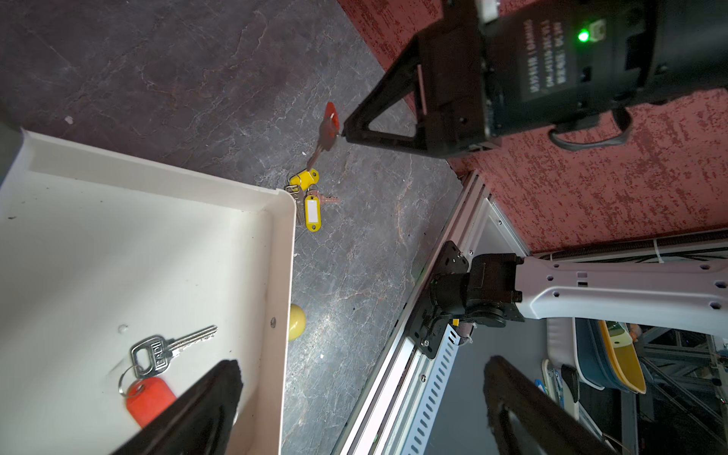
If the yellow knob is struck on the side facing toward the red-tagged key at (x=152, y=400), which way does it get knocked from the camera's view, left or right?
right
For the shortest reach from an image edge to the red-tagged key at (x=152, y=400), should the arm enter from the right or left edge?
left
If the gripper needs to reach the yellow knob, does it go left or right from the camera's viewpoint?
left
